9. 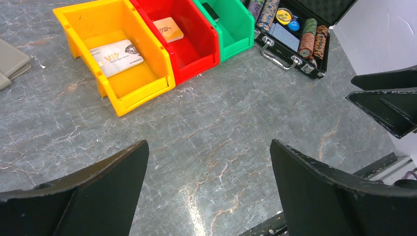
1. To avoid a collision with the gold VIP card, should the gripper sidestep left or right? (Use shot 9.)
Right
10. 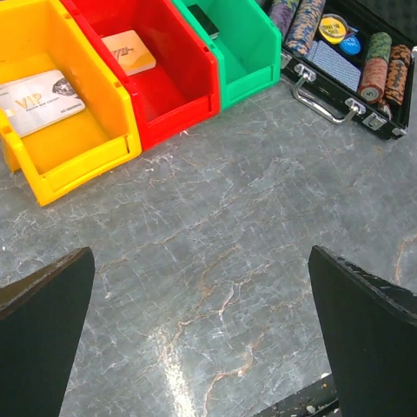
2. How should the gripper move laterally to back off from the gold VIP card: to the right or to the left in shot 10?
Right
